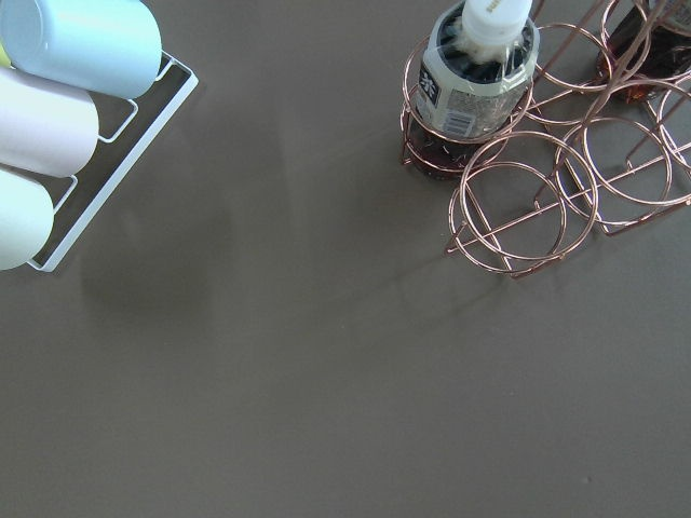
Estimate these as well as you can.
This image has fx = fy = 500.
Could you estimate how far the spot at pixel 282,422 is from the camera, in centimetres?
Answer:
Approx. 42.8 cm.
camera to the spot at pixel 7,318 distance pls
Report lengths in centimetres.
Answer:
Approx. 45.8 cm.
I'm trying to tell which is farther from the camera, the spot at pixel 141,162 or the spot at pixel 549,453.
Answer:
The spot at pixel 141,162.
